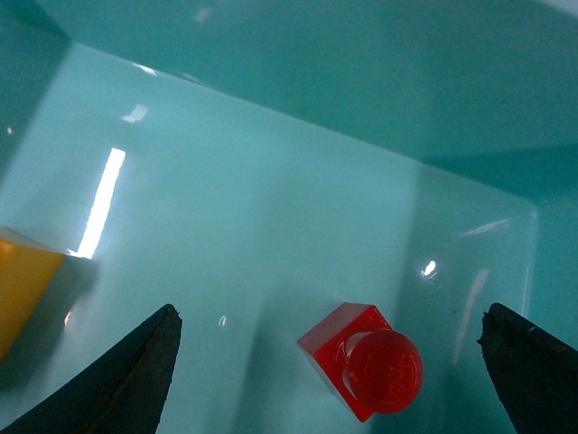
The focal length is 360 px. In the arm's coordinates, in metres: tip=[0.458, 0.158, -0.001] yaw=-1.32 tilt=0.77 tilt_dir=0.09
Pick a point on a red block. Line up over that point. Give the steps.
Red block: pixel (361, 357)
Spot straight below the gripper: (290, 309)
Gap right in the image ≈ 0.016 m
Gap up in the image ≈ -0.015 m
Image right, in the arm's axes = (cos(yaw), sin(yaw)) = (cos(-1.32), sin(-1.32)) = (0.248, -0.969)
Image up, in the arm's axes = (-sin(yaw), cos(yaw)) = (0.969, 0.248)
Move = gap right × image right + gap up × image up = 0.016 × (0.248, -0.969) + (-0.015) × (0.969, 0.248) = (-0.011, -0.019) m
Goal = tip + move = (0.458, 0.158) + (-0.011, -0.019) = (0.447, 0.139) m
Distance to move = √((-0.011)² + (-0.019)²) = 0.022 m
Lined up before moving (within 0.02 m)? 0.022 ≥ 0.02, so no
